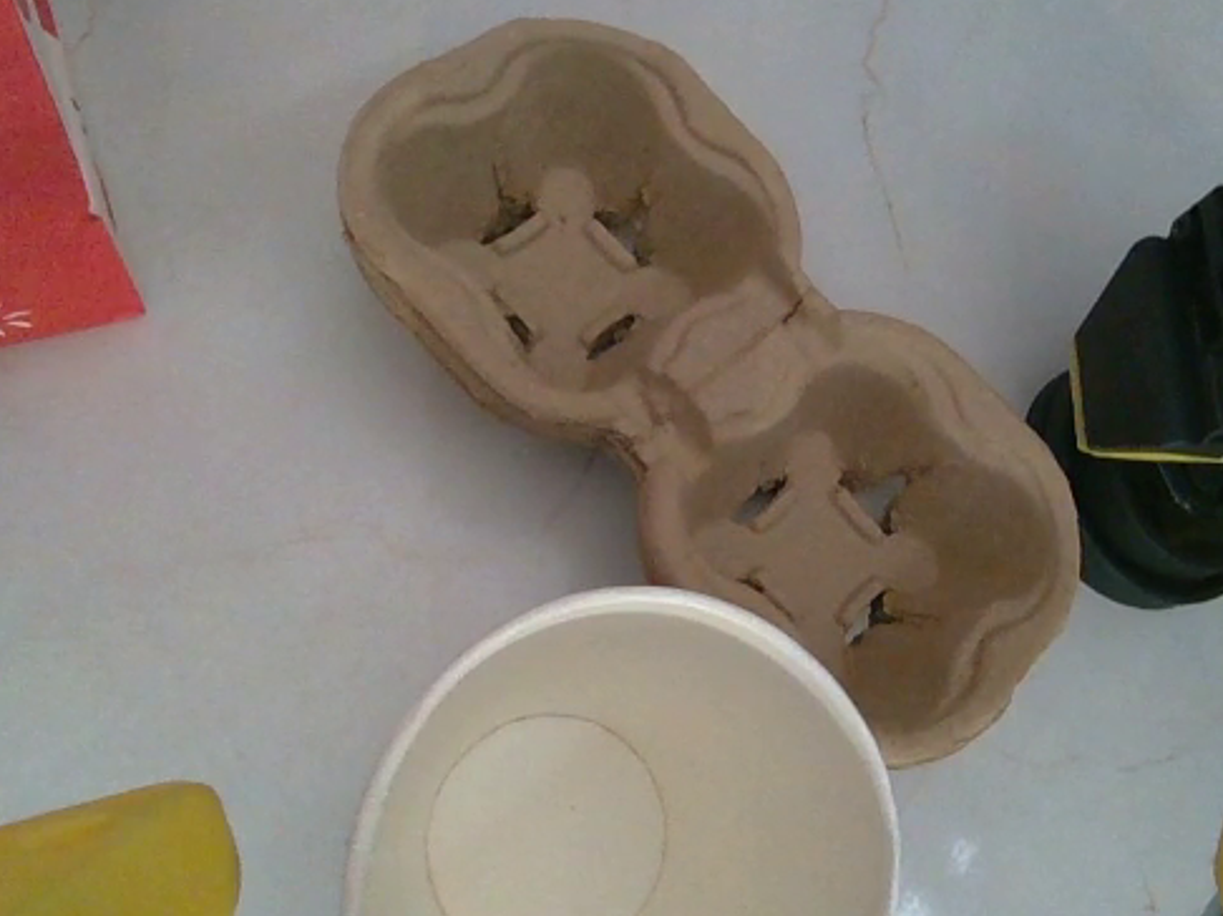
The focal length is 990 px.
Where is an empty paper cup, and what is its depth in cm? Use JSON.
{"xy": [625, 829], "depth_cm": 25.9}
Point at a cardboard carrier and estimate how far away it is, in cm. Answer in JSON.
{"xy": [708, 426], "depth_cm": 24.3}
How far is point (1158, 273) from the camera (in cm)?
25.5
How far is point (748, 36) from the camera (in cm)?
35.7
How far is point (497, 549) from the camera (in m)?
0.27
